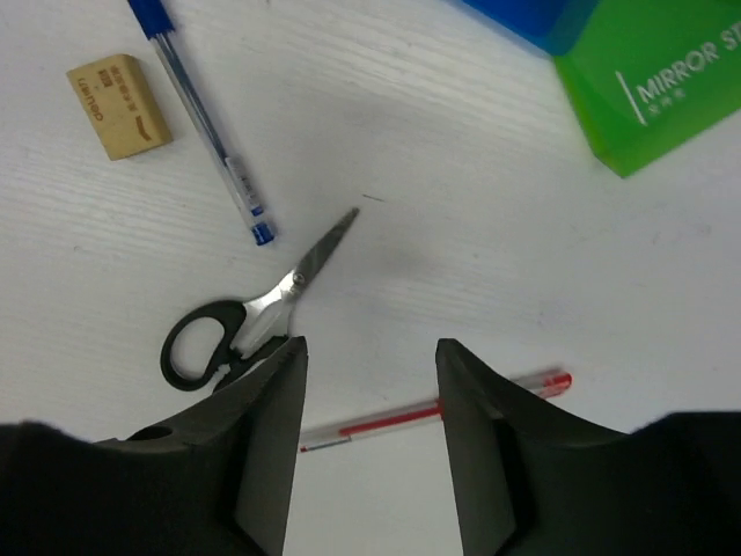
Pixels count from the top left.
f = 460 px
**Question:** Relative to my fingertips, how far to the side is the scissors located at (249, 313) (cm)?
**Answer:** Left: 5.4 centimetres.

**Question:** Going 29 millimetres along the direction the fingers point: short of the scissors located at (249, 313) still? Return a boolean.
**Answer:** True

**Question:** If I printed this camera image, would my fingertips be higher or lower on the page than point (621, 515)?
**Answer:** Higher.

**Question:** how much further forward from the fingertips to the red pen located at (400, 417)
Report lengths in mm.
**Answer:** Approximately 19 millimetres.

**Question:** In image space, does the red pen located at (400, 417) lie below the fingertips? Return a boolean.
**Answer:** True.

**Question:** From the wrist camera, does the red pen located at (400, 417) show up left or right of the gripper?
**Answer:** Right.

